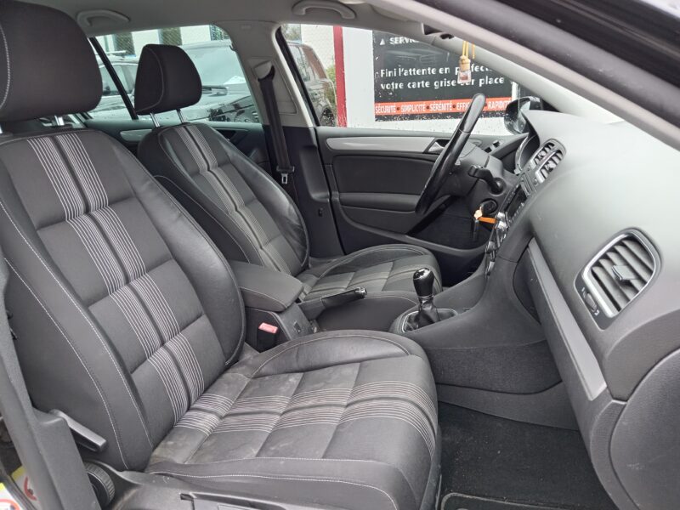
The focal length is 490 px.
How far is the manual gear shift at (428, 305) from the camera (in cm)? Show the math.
Endpoints: (424, 268), (424, 327)
Real size: about 14.9 cm
Apparent size = 327 - 268 = 59 px
Distance from the camera = focal length * real size / apparent size = 490 * 14.9 / 59 = 123.7 cm
